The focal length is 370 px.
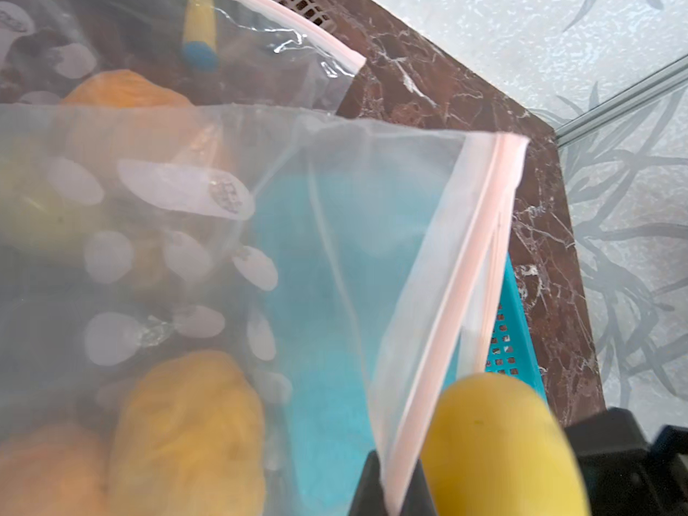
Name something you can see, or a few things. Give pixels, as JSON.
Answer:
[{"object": "zipper bag", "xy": [212, 252]}, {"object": "pale oval prints", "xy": [187, 189]}]

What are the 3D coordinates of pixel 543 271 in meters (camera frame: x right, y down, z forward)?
(0.352, 0.023, 0.599)

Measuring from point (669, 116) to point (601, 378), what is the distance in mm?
500

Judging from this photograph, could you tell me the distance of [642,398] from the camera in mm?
610

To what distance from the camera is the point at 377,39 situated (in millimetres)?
506

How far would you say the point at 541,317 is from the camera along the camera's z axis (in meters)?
0.560

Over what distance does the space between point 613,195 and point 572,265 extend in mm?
185

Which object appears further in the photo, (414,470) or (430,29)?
(430,29)

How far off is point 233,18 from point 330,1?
0.285 meters

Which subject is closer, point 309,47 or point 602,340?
point 309,47

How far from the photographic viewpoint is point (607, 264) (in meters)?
0.692

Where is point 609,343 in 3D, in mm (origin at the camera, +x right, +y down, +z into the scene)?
(536, 162, 669)

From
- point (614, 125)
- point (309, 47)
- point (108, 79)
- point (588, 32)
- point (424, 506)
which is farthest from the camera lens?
point (614, 125)

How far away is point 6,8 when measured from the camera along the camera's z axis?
227 mm

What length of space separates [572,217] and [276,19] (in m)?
0.770

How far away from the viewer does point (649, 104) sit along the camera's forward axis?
0.663 metres

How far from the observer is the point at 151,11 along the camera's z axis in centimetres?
24.2

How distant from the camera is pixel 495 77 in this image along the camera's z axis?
67.2 centimetres
